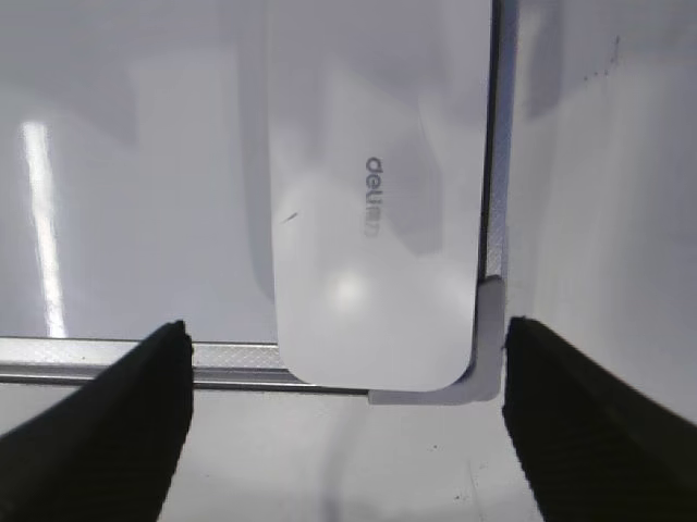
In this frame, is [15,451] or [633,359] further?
[633,359]

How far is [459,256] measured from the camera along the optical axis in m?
0.178

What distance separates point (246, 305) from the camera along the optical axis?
0.217m

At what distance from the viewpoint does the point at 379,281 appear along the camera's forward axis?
0.182m

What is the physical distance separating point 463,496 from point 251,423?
0.098 m

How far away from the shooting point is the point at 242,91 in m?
0.194

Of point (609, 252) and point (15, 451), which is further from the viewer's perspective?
point (609, 252)

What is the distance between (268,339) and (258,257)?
3.6cm

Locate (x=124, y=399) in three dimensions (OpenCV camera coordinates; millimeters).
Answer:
(-36, 25, 85)

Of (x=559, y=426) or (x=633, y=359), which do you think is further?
(x=633, y=359)

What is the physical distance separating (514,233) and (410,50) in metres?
0.080

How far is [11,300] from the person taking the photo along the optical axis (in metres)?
0.223

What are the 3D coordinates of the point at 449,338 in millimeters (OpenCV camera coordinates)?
(34, 34, 187)

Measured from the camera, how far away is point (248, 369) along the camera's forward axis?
222 millimetres

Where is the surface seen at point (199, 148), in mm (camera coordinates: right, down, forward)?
(-57, -35, 201)

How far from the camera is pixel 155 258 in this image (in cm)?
21.4

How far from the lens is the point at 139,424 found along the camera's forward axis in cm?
8.6

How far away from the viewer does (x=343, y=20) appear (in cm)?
16.1

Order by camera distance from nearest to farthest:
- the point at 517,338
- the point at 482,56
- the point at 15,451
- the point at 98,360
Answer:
the point at 15,451
the point at 517,338
the point at 482,56
the point at 98,360

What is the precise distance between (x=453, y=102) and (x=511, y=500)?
0.574ft

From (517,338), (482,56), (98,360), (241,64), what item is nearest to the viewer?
(517,338)

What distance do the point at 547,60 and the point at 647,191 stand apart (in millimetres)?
60

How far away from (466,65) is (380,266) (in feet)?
0.227
